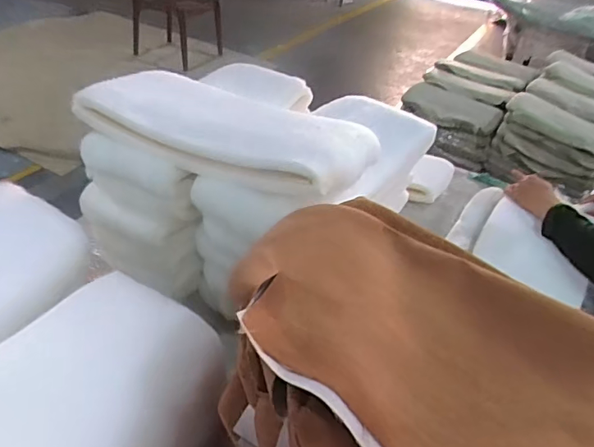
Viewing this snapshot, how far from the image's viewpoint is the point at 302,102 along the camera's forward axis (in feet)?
3.366

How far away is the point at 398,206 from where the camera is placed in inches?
41.05

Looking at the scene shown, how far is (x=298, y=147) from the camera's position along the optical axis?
2.211 ft

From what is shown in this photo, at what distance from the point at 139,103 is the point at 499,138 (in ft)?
5.821

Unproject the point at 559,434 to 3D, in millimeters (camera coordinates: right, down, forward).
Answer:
(223, 178, 425)

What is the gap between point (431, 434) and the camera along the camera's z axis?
16.86 inches

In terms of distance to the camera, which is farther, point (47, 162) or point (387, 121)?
point (47, 162)

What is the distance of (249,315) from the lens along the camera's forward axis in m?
0.449

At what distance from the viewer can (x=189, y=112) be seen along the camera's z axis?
0.748 metres

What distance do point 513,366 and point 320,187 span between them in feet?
0.979

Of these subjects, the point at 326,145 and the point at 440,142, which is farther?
the point at 440,142

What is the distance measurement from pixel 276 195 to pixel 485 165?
5.658 ft

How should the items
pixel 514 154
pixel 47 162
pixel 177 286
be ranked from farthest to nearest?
pixel 47 162
pixel 514 154
pixel 177 286

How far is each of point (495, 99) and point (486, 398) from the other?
2139mm

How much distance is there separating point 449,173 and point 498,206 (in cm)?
20.7

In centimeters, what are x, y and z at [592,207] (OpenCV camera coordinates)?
(70.0, -3.8, 118.8)

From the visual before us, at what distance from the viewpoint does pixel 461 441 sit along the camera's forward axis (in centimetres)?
42.6

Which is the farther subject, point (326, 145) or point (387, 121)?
point (387, 121)

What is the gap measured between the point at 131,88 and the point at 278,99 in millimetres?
315

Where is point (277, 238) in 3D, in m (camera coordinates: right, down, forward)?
(-0.020, 0.016, 0.529)

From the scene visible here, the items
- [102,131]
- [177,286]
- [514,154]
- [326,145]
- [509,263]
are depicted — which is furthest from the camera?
[514,154]

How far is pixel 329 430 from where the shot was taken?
402 millimetres

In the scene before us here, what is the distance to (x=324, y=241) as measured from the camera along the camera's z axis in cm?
53.8
